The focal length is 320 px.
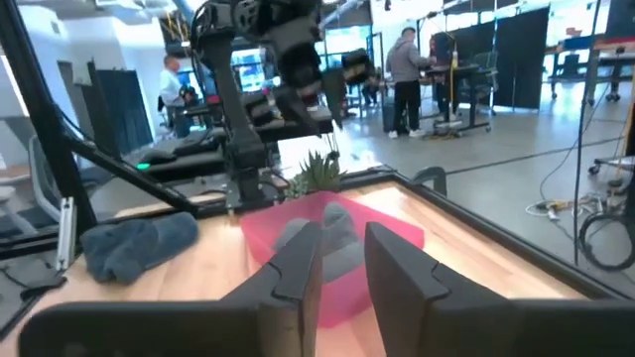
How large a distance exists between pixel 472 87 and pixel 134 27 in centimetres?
436.8

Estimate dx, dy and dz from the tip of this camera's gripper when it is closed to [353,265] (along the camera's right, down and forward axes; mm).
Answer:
(37, 87, 291)

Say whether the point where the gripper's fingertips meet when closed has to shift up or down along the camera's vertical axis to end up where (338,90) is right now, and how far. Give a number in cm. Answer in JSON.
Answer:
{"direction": "up", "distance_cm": 13.7}

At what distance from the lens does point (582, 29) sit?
4422 millimetres

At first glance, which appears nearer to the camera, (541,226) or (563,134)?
(541,226)

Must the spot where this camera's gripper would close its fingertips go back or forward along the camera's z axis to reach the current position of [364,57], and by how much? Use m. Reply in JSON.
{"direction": "forward", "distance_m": 0.333}

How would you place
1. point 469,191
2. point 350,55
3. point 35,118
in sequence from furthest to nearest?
point 469,191
point 35,118
point 350,55

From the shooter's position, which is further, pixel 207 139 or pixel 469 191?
pixel 469 191

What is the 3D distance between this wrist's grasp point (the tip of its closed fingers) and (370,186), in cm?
72.2

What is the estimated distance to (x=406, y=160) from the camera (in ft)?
11.820

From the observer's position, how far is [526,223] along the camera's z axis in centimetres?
209.4

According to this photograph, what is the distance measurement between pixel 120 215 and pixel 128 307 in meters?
0.876

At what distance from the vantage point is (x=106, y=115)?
10.990 ft

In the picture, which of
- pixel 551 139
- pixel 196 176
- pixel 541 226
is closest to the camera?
pixel 196 176

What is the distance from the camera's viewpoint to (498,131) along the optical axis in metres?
4.305

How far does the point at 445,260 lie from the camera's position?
485 mm

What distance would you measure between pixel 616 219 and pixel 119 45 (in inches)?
203.31

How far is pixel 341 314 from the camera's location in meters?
0.371

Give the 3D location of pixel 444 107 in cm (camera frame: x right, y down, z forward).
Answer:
(173.1, -97.3, 429.5)

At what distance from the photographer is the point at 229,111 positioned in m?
0.709

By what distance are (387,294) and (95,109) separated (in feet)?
13.385

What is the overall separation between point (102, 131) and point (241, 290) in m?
4.042

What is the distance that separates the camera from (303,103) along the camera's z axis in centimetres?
42.9

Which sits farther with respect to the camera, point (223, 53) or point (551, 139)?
point (551, 139)

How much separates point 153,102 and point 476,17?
480.6cm

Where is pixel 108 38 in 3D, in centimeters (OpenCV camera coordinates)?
(-257.4, -177.0, 397.1)

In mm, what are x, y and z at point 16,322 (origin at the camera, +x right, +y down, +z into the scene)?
(-429, 205, 460)
